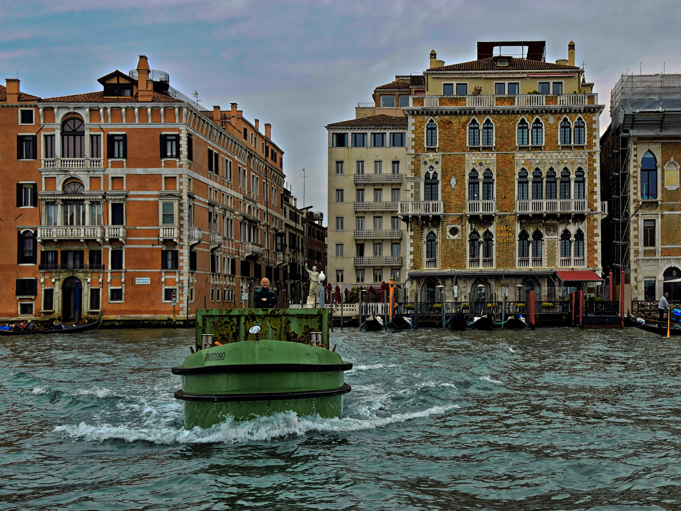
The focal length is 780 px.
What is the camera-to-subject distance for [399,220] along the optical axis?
167ft

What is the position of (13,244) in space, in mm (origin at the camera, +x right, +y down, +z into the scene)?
(-16975, -552, 40704)

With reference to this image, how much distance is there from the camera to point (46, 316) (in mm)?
40101

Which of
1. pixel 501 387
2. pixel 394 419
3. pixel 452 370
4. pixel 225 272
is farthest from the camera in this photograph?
pixel 225 272

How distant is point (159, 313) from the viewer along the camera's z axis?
1573 inches

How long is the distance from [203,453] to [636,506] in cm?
473

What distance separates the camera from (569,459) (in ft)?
29.0

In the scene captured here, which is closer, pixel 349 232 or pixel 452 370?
pixel 452 370

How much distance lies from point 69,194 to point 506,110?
76.9 feet

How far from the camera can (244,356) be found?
30.6 ft

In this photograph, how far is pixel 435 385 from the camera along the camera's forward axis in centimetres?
1444

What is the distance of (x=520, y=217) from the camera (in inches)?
1646

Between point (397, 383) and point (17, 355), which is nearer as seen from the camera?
point (397, 383)

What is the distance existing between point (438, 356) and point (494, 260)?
21717 millimetres

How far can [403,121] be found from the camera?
5146 cm

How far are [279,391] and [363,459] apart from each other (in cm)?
138

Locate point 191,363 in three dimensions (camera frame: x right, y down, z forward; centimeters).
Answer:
(-187, 135, 981)

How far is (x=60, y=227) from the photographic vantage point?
39960 mm

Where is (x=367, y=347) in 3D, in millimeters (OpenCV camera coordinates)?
(869, 2973, 25269)

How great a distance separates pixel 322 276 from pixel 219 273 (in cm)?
3213

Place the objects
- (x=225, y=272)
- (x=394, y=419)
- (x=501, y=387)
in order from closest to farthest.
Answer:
(x=394, y=419), (x=501, y=387), (x=225, y=272)

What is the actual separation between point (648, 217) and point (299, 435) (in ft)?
119
